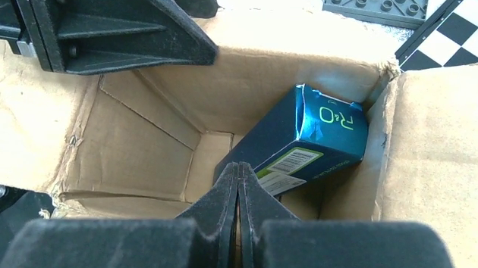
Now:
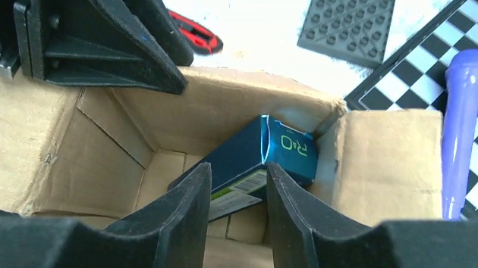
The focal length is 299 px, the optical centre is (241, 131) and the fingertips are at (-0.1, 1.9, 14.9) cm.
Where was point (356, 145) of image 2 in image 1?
[410, 114]
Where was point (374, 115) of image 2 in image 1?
[434, 74]
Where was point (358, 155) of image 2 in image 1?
[412, 126]
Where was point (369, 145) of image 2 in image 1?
[427, 113]
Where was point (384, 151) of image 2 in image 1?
[448, 119]
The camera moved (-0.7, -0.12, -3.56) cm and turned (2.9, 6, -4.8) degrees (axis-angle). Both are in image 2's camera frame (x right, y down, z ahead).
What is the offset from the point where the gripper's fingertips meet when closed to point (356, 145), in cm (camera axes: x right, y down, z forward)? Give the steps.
Match in image 1: (410, 114)
Lens distortion: small
With the camera's turn undone = (410, 114) rotated by (-2.9, -6, 4.8) degrees = (371, 142)
Disparity in x = 371 - 356 = 15 px
Pixels from centre = 371 - 241 = 130 px
Depth = (focal length × move right - pixels from centre × move ahead) / disparity = (299 × (-0.7) - 130 × (-3.56)) / 15 = (-209.3 - (-462.8)) / 15 = 253.5 / 15 = 16.9 cm
Right of the camera = (x - centre x) × depth / focal length = (356 - 241) × 16.9 / 299 = 6.5 cm
Down from the camera = (y - centre y) × depth / focal length = (145 - 131) × 16.9 / 299 = 0.8 cm
Offset = (right, down, depth) - fingertips = (6.5, 0.8, 16.9) - (-0.1, 1.9, 14.9) = (6.6, -1.1, 2.0) cm
Between the fingers? no
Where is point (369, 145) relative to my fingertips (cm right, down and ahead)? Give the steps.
Match in image 1: (427, 113)
Lens distortion: small
With the camera's turn undone = (427, 113) rotated by (-2.9, -6, 4.8) degrees = (386, 142)
Disparity in x = 386 - 369 = 17 px
Pixels from centre = 386 - 241 = 145 px
Depth = (focal length × move right - pixels from centre × move ahead) / disparity = (299 × (-0.7) - 145 × (-3.56)) / 17 = (-209.3 - (-516.2)) / 17 = 306.9 / 17 = 18.1 cm
Right of the camera = (x - centre x) × depth / focal length = (369 - 241) × 18.1 / 299 = 7.7 cm
Down from the camera = (y - centre y) × depth / focal length = (145 - 131) × 18.1 / 299 = 0.8 cm
Offset = (right, down, depth) - fingertips = (7.7, 0.8, 18.1) - (-0.1, 1.9, 14.9) = (7.8, -1.1, 3.2) cm
Between the fingers? no
